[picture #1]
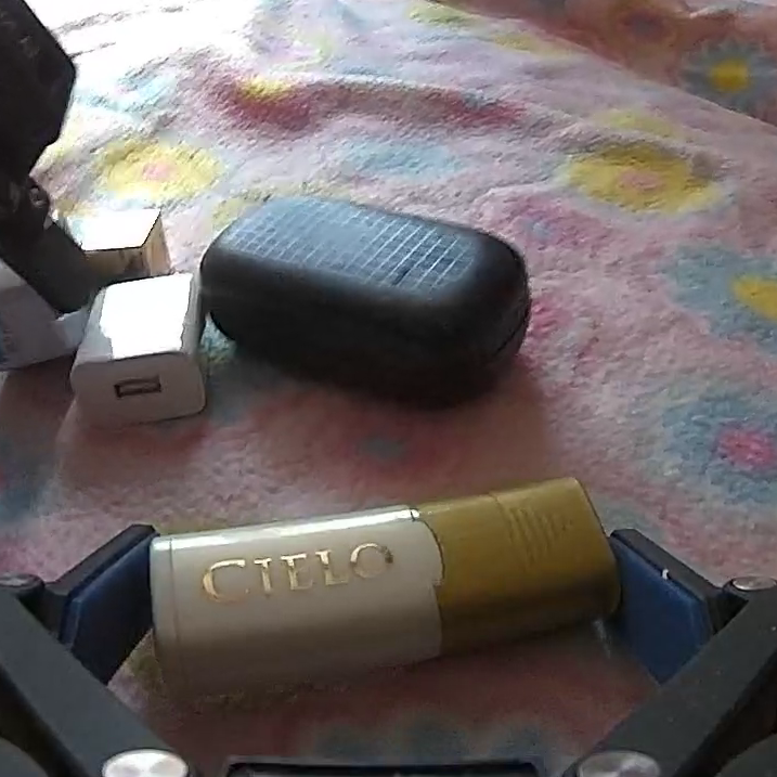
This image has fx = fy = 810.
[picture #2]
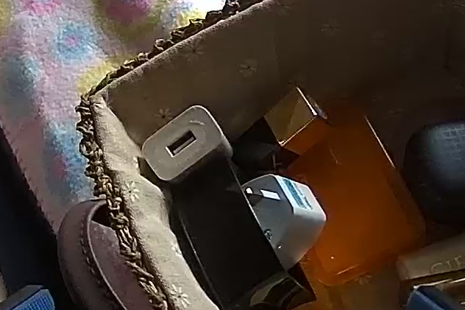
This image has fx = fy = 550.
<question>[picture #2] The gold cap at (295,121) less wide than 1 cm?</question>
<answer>No</answer>
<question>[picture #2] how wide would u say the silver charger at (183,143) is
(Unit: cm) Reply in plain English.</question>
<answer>Looks like 2.2 cm.</answer>
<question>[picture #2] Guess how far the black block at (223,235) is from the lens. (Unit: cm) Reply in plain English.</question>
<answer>That's 21.3 cm.</answer>
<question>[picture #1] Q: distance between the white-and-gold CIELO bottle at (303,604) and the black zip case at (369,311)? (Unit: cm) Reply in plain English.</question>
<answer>roughly 8.1 cm</answer>
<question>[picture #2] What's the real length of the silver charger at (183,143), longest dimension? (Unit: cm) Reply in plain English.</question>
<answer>I make the silver charger at (183,143) about 3.2 cm.</answer>
